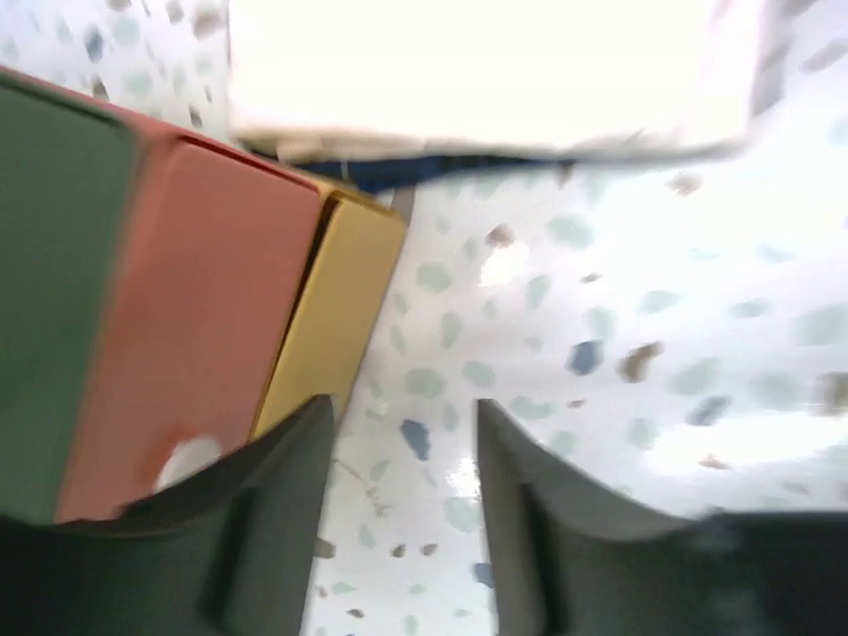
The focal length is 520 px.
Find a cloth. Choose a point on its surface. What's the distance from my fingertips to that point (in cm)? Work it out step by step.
Where the fingertips would meet: pixel (403, 407), depth ≈ 14.8 cm
Cloth: pixel (366, 78), depth ≈ 21.2 cm
Ahead = object depth - fingertip depth = 21.2 - 14.8 = 6.4 cm
Right of the fingertips ≈ -1.9 cm
Down from the fingertips ≈ -12.5 cm
Distance = √(ahead² + right² + down²) = √(6.4² + (-1.9)² + (-12.5)²) = 14.2 cm
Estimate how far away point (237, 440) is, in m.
0.18
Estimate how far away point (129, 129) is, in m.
0.10
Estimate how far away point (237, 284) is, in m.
0.15
